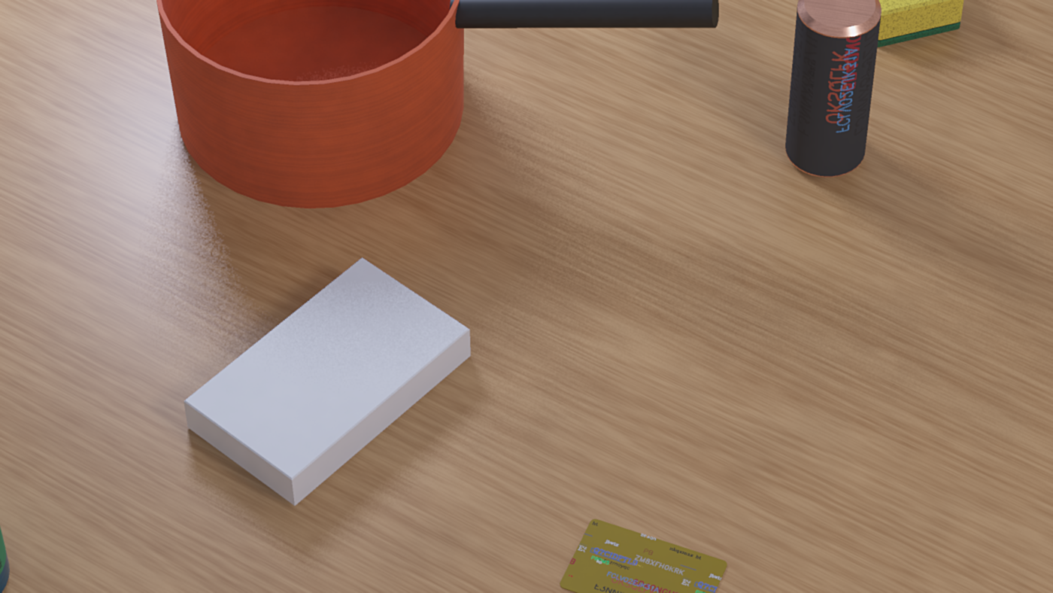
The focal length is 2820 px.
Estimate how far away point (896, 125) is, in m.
1.90
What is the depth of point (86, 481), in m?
1.70
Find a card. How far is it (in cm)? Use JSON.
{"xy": [638, 564], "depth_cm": 165.4}
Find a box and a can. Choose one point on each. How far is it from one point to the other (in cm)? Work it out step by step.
Box: pixel (327, 380), depth ≈ 171.6 cm
Can: pixel (832, 84), depth ≈ 179.5 cm
Offset in the image plane ≈ 36.6 cm
Depth offset = 179.5 − 171.6 = 7.9 cm
Total distance = √(offset in the image plane² + depth offset²) = √(36.6² + 7.9²) = 37.4 cm
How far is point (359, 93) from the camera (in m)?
1.78
